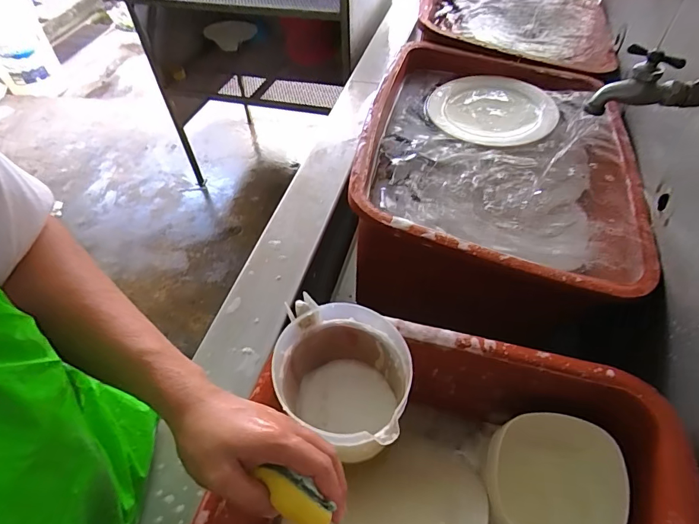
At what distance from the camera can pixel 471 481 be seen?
524mm

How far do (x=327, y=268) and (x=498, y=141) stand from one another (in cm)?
37.4

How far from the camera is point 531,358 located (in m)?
0.469

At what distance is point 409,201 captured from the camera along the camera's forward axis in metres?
0.649

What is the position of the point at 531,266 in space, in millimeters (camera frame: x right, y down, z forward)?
(234, 6, 540)

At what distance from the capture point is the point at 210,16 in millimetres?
1742

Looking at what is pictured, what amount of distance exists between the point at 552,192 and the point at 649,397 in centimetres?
34.4

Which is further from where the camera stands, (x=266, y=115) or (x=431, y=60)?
(x=266, y=115)

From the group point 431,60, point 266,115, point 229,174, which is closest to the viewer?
point 431,60

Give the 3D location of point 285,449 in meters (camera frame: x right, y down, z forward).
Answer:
(-0.050, 0.145, 0.326)

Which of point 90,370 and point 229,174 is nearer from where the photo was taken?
point 90,370

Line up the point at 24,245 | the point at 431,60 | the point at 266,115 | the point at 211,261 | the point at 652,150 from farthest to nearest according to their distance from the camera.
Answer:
the point at 266,115 > the point at 211,261 > the point at 431,60 > the point at 652,150 > the point at 24,245

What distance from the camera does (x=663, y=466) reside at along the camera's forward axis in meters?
0.405

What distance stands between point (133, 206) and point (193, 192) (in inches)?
10.32

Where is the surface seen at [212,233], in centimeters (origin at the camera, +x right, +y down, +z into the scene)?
(-57.3, -12.1, 176.1)

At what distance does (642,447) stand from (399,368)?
0.253 meters

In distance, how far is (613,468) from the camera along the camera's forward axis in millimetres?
463

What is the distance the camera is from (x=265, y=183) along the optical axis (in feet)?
6.088

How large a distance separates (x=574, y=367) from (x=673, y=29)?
2.192ft

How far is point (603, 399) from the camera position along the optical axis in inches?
17.63

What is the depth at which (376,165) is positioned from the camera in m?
0.714

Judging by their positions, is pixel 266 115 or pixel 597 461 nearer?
pixel 597 461

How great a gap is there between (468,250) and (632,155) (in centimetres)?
39.4
